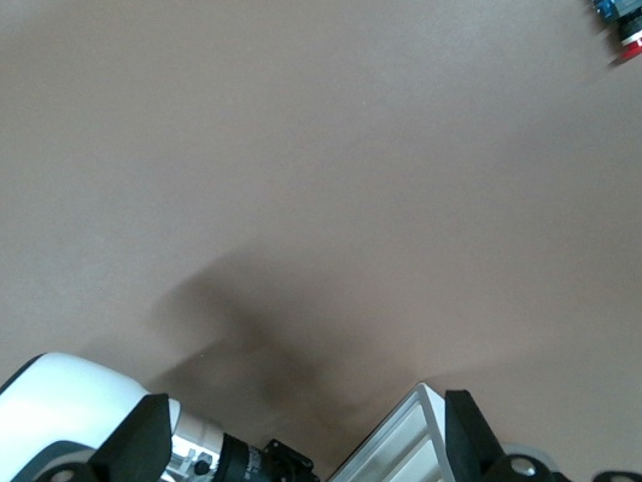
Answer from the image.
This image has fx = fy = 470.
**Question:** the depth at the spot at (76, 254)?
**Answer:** Around 53.5 centimeters

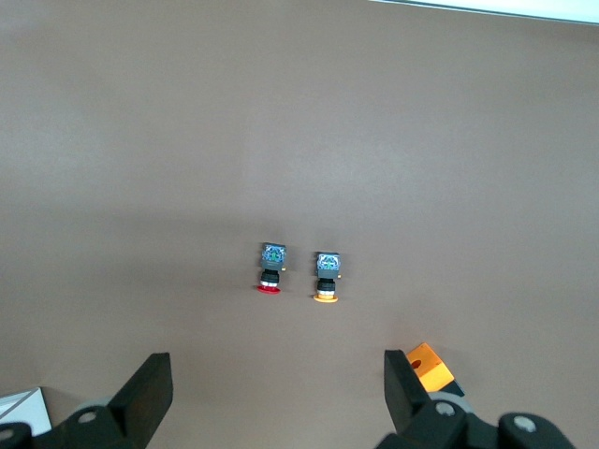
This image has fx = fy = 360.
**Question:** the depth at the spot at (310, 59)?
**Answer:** Around 56.1 centimeters

